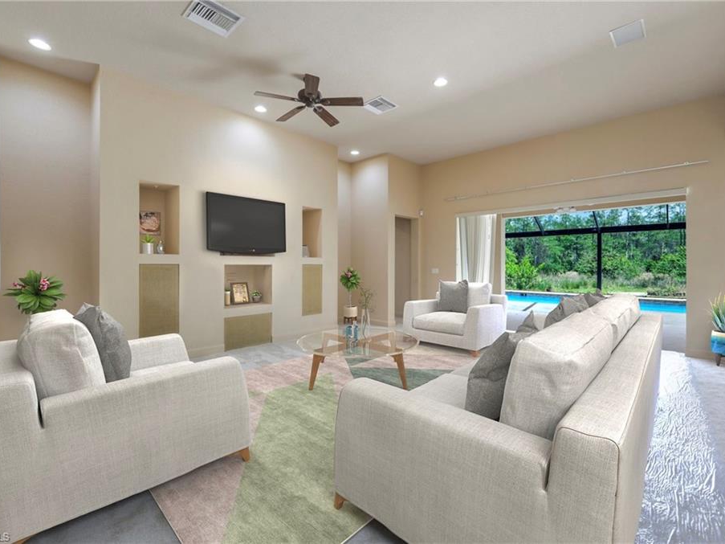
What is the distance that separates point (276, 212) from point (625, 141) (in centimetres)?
467

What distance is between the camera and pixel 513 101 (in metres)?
4.22

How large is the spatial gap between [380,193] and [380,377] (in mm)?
3843

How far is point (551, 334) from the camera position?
127 cm

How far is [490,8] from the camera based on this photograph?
8.75ft

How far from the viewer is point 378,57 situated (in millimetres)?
3362

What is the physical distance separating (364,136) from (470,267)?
9.63 feet

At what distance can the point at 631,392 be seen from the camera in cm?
113

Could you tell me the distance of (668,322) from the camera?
556 cm

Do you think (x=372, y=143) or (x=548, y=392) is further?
(x=372, y=143)

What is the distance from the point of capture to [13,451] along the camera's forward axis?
132 cm

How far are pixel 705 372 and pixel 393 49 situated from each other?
14.4 ft

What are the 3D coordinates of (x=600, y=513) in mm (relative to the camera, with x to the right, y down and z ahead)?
(590, 596, 891)

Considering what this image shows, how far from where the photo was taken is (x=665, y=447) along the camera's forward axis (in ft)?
7.08

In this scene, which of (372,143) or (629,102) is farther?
(372,143)

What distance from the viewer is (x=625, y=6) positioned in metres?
2.63

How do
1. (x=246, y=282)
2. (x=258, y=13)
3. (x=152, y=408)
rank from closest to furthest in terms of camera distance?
(x=152, y=408)
(x=258, y=13)
(x=246, y=282)

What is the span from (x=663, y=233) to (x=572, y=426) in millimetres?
7124

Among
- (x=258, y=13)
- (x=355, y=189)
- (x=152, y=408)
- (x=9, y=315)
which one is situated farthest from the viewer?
(x=355, y=189)

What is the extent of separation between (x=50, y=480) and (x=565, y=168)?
5.99 metres

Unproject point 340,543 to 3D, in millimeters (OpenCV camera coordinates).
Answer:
(-88, 1059, 1411)

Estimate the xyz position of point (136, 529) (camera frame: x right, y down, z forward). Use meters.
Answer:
(-0.93, 1.06, 1.50)
